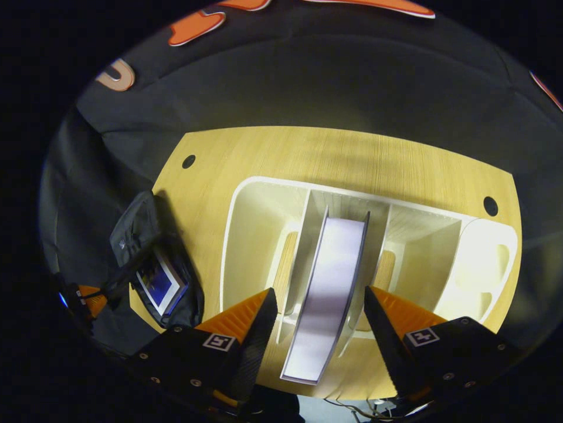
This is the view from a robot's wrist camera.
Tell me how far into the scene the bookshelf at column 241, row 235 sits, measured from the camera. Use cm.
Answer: It's about 23.1 cm away.
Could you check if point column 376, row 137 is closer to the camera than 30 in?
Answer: Yes.
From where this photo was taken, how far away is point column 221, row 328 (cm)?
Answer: 8.5 cm or so.
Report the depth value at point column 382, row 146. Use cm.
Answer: It's about 34.2 cm away.
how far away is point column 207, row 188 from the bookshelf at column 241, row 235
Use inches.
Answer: Roughly 11.7 in in a straight line.
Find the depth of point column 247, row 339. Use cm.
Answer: Around 7.8 cm.
